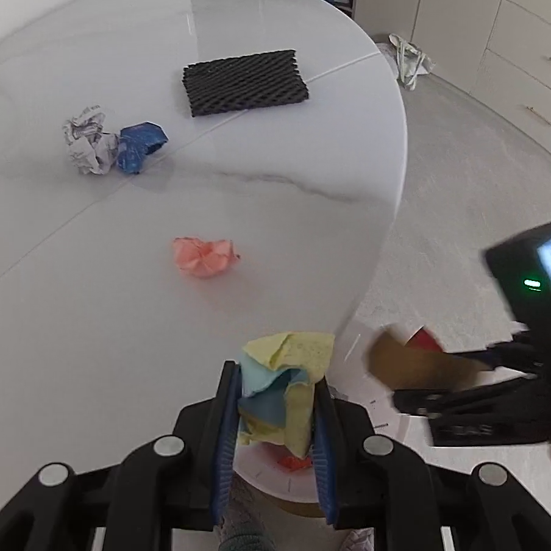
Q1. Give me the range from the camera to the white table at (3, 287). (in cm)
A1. Around 26.8 cm.

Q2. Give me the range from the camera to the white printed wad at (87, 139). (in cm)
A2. Around 29.2 cm.

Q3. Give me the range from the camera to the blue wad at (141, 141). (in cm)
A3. Around 29.1 cm.

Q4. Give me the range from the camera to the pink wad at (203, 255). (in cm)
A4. Around 25.5 cm.

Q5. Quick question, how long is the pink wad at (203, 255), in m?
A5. 0.044 m or so.

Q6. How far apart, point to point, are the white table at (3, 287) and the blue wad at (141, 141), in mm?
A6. roughly 176 mm

